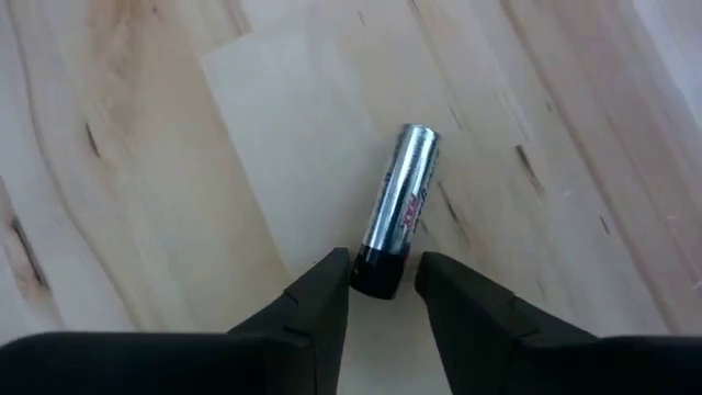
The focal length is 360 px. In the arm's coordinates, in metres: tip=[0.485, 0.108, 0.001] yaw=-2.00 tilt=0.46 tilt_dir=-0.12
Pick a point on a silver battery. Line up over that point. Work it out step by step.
Silver battery: pixel (397, 209)
Spot straight below the gripper: (387, 263)
Offset right in the image ~ 0.004 m
Offset up in the image ~ 0.016 m
Image right, in the arm's axes = (cos(yaw), sin(yaw)) = (cos(-2.00), sin(-2.00)) = (-0.416, -0.909)
Image up, in the arm's axes = (-sin(yaw), cos(yaw)) = (0.909, -0.416)
Move = offset right * image right + offset up * image up = 0.004 * (-0.416, -0.909) + 0.016 * (0.909, -0.416) = (0.013, -0.010) m
Goal = tip + move = (0.485, 0.108) + (0.013, -0.010) = (0.498, 0.098) m
Length of the move = sqrt(0.013**2 + (-0.010)**2) = 0.016 m
Lined up already (within 0.02 m)? 0.016 < 0.02, so yes
